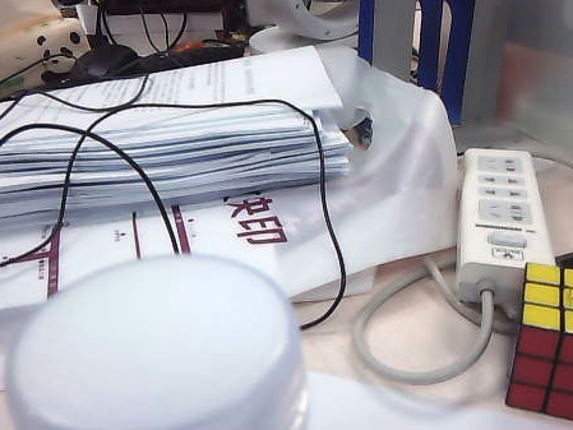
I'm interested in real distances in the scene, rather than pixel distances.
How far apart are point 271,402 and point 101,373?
22mm

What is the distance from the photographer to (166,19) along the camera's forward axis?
3.088 ft

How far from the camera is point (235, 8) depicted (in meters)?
1.00

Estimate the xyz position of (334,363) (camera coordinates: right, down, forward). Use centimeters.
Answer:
(2.9, 8.9, 34.5)

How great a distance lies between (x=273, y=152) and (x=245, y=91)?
10.4cm

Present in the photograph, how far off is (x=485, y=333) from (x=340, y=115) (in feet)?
0.79

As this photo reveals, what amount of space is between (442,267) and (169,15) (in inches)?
27.75

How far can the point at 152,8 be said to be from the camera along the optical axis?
942mm

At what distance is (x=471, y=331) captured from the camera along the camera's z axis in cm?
36.1

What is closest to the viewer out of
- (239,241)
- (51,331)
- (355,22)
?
(51,331)

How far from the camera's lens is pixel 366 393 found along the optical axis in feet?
1.06

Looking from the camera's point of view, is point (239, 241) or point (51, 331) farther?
point (239, 241)

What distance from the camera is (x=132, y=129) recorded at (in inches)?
18.32

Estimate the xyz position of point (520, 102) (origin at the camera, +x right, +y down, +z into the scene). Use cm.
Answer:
(24.7, -11.9, 61.7)

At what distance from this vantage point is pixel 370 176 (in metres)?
0.46

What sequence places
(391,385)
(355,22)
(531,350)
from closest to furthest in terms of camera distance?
(531,350), (391,385), (355,22)

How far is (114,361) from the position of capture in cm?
7.5

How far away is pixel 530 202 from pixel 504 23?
26.7cm

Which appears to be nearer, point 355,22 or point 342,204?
point 342,204

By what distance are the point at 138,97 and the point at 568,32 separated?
398 mm

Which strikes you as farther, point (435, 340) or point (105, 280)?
point (435, 340)

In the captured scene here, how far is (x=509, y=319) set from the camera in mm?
359

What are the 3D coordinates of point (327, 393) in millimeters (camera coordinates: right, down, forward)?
(23, 101, 324)
